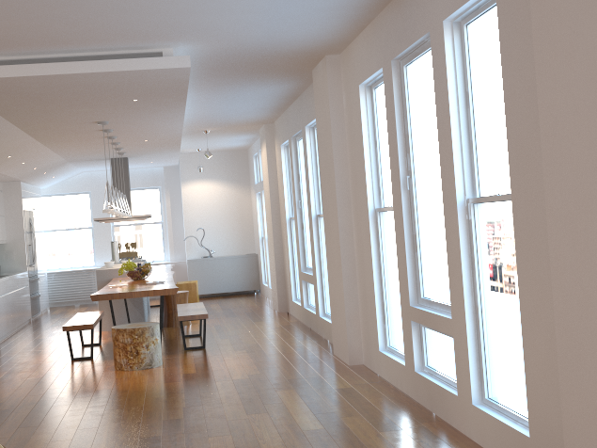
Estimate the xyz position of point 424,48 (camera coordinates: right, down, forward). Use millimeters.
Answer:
(777, -1084, 5190)

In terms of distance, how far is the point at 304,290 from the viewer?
1041 cm

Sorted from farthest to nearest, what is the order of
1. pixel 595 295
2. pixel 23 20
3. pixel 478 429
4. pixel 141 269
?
1. pixel 141 269
2. pixel 23 20
3. pixel 478 429
4. pixel 595 295

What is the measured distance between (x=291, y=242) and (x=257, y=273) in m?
4.17

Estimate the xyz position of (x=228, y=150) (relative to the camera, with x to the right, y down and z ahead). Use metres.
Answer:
(-1.31, -1.38, 15.59)

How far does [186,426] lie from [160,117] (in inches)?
173

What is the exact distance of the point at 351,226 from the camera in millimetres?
7295

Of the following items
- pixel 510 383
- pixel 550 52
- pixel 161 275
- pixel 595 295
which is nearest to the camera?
pixel 595 295

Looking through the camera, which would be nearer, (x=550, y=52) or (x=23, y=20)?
(x=550, y=52)

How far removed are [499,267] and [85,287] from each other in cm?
1267

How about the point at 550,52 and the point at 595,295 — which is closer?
the point at 595,295

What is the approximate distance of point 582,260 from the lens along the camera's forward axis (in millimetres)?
3041

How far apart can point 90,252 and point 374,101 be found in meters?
10.5

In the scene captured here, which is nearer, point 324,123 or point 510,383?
point 510,383

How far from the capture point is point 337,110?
728 cm

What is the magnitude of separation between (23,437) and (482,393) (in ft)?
9.78

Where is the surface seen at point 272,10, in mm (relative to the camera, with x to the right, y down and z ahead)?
(-178, -1428, 5584)

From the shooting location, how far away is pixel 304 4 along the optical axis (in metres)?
5.49

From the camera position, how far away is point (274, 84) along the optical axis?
28.1 feet

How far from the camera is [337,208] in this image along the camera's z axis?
23.9 ft

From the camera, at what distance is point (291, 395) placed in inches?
244

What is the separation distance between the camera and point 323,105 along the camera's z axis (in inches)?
296

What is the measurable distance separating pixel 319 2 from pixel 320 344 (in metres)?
4.18
